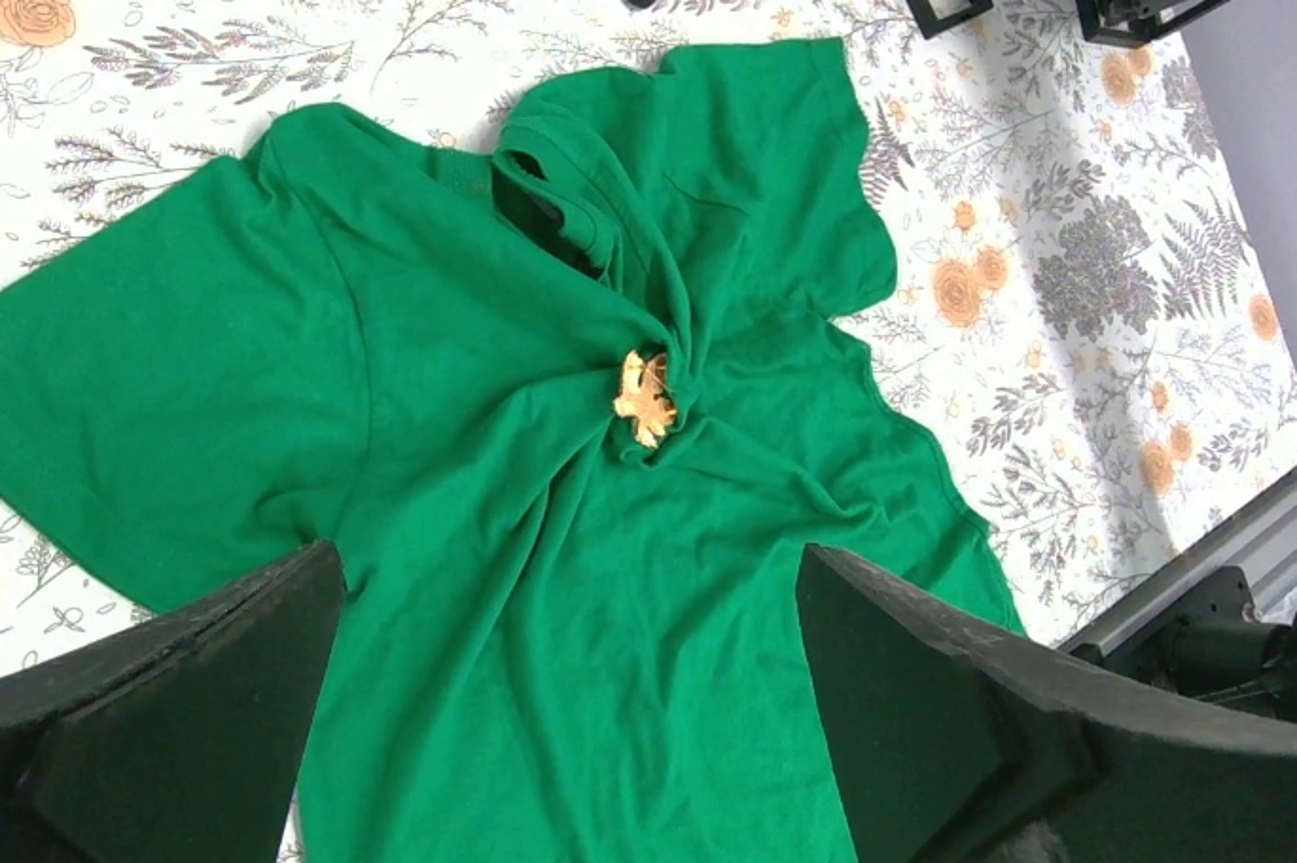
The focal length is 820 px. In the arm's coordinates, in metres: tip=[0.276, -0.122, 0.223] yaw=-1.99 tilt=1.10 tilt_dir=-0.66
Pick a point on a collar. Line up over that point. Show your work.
Collar: at (576, 214)
Going straight down, the gripper lands at: (370, 587)
Offset right in the picture ≈ 0.078 m
Offset up in the picture ≈ 0.163 m
Picture right, in the arm's axes = (cos(yaw), sin(yaw)) = (cos(-1.99), sin(-1.99)) = (-0.407, -0.913)
Picture up, in the arm's axes = (-sin(yaw), cos(yaw)) = (0.913, -0.407)
Move = offset right × picture right + offset up × picture up = 0.078 × (-0.407, -0.913) + 0.163 × (0.913, -0.407) = (0.117, -0.138) m
Goal = tip + move = (0.276, -0.122) + (0.117, -0.138) = (0.393, -0.260) m
Length of the move = √(0.117² + (-0.138)²) = 0.181 m
Lined up before moving (within 0.02 m)? 0.181 ≥ 0.02, so no
